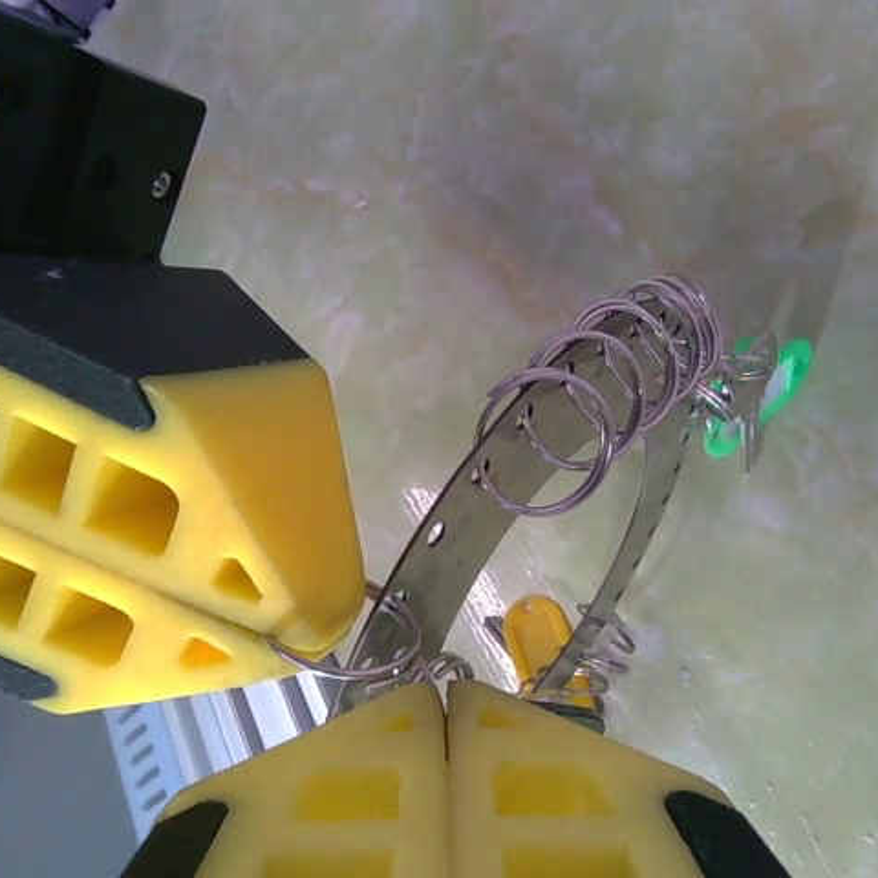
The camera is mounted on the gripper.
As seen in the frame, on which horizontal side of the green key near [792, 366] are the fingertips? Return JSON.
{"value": "left"}
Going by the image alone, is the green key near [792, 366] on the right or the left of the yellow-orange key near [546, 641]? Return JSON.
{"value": "right"}
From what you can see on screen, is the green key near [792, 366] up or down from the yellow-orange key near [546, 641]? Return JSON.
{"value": "up"}
